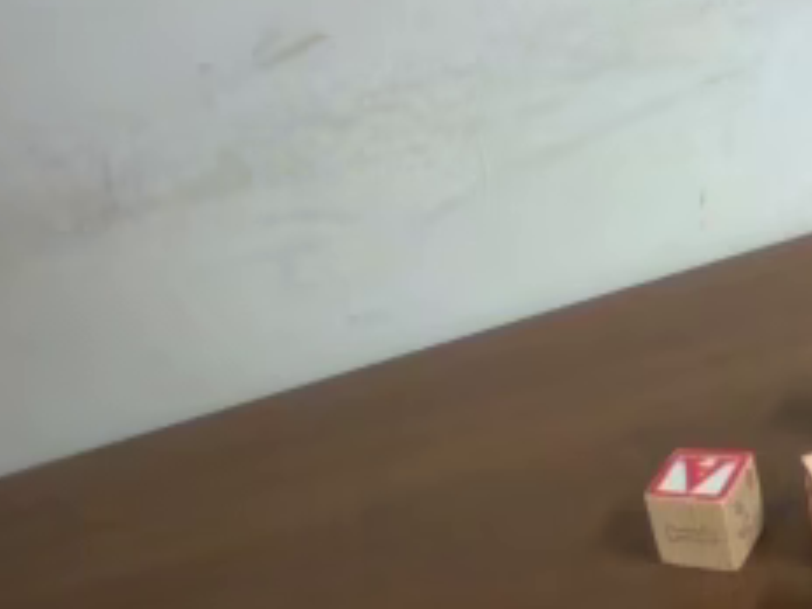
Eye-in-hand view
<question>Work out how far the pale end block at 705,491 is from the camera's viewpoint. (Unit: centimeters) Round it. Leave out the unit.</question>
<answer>38</answer>
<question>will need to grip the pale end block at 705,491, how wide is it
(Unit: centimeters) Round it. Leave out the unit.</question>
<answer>4</answer>
